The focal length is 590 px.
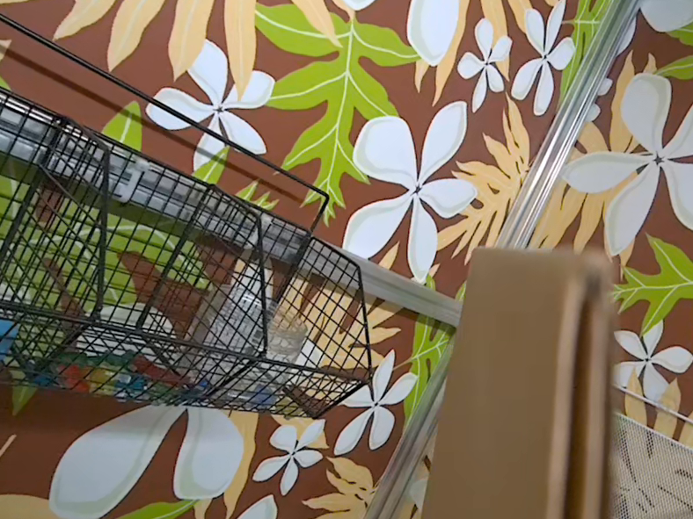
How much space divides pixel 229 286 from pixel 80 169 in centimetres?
16.5

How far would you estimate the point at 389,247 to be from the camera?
69.1 centimetres

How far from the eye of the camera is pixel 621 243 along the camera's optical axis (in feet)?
2.380

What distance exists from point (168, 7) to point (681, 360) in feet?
2.012

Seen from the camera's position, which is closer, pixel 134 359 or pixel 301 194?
pixel 134 359

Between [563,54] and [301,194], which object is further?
[563,54]

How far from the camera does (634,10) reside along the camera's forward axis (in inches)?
31.36

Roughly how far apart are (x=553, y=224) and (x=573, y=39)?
0.797ft

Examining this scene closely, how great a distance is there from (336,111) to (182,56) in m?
0.146

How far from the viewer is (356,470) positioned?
0.806 meters

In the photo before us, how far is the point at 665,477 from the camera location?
2.004 ft

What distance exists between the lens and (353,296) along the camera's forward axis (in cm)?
67.4

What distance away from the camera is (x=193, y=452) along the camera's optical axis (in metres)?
0.633

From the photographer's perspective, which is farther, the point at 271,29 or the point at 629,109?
the point at 629,109

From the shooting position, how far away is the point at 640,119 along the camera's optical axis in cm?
75.2

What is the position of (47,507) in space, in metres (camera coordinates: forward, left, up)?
(0.560, 0.235, -0.193)

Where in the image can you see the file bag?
(508, 479)

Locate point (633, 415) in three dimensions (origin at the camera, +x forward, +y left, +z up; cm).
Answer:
(65.8, -35.1, -18.0)
